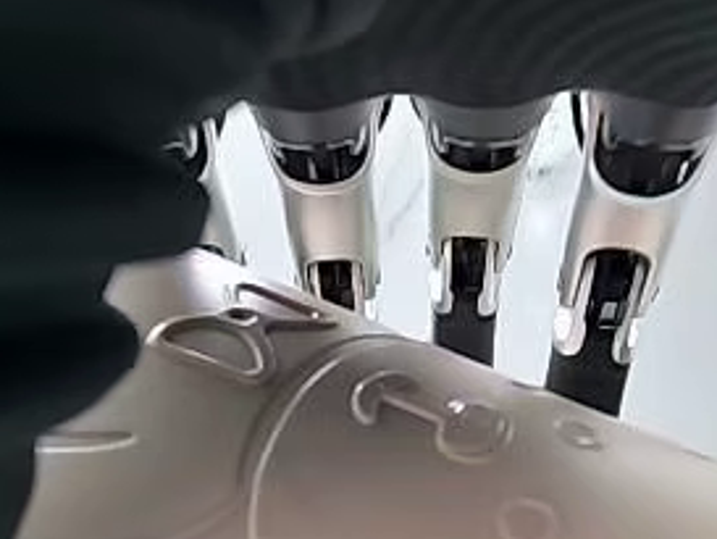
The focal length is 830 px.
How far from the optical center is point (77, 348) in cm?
6.3

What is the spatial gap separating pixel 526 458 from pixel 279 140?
2.51 inches

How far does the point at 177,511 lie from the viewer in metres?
0.088

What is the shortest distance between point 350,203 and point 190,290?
55 mm

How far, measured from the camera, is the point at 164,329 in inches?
4.00

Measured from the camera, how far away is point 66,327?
6.3cm

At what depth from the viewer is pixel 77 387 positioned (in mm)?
63

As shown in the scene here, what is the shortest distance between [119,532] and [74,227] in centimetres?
4.1

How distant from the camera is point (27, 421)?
6.0cm

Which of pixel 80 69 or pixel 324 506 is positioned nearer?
pixel 80 69

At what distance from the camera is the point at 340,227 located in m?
0.160

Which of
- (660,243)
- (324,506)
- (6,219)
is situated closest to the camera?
(6,219)

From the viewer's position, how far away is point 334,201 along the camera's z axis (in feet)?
0.502

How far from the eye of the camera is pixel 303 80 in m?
0.089

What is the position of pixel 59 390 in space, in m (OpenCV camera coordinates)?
(-0.022, 0.009, 0.061)

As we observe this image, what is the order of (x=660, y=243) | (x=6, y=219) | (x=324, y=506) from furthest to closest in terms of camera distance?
1. (x=660, y=243)
2. (x=324, y=506)
3. (x=6, y=219)

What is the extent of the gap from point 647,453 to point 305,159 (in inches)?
2.81

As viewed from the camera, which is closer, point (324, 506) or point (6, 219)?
point (6, 219)

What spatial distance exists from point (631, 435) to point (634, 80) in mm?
42

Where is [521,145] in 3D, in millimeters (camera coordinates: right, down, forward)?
(24, -18, 131)

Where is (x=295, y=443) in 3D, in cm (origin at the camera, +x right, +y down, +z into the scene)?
(-0.7, 2.0, 9.4)

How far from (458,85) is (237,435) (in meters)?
0.045
